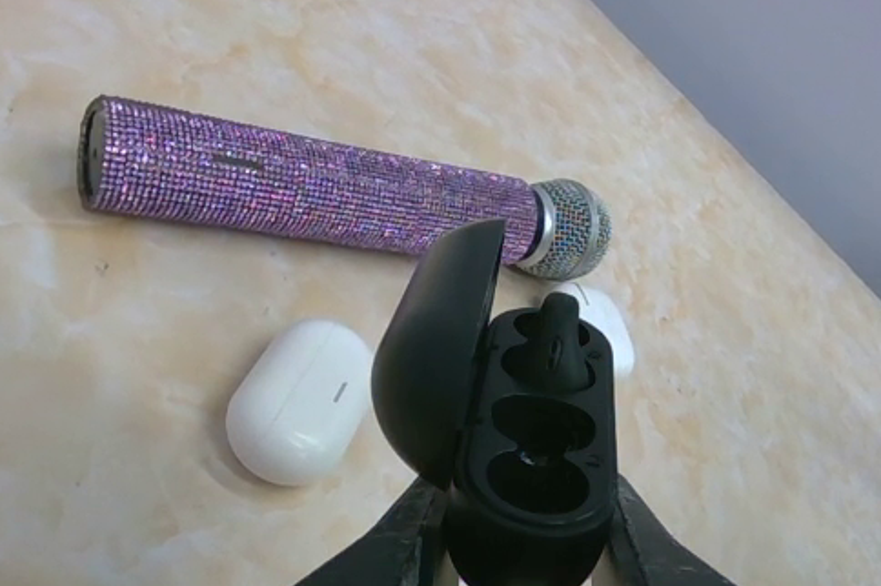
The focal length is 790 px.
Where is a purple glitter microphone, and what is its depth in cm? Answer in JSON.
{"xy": [173, 164], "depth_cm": 26.0}
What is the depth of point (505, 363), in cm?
12.8
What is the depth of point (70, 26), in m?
0.31
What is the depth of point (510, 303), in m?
0.38
